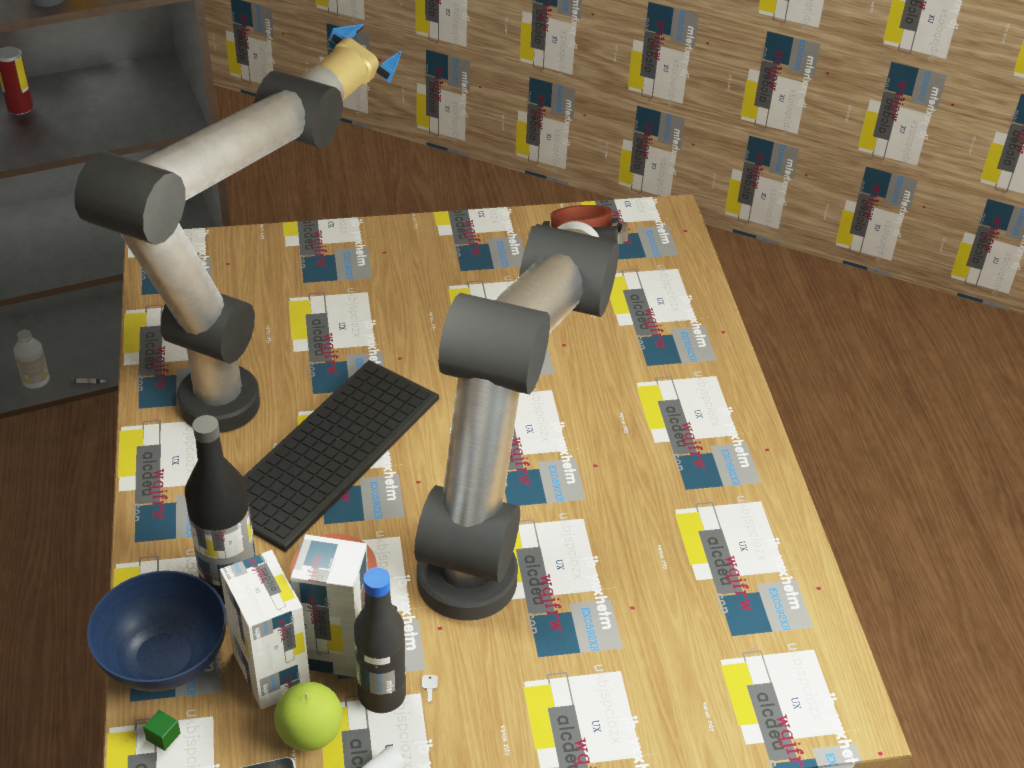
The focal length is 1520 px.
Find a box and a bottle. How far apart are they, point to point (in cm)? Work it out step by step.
Box: at (330, 600), depth ~ 180.5 cm
Bottle: at (217, 507), depth ~ 185.3 cm
Gap across the image ~ 17.9 cm
Depth gap = 185.3 - 180.5 = 4.8 cm
Straight-line distance = sqrt(gap across the image**2 + depth gap**2) = sqrt(17.9**2 + 4.8**2) = 18.5 cm
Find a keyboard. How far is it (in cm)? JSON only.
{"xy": [331, 451], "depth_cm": 216.2}
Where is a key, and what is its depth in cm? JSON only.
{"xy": [429, 685], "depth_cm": 190.1}
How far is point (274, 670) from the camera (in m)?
1.83
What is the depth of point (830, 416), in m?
3.50
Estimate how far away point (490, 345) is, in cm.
179.4
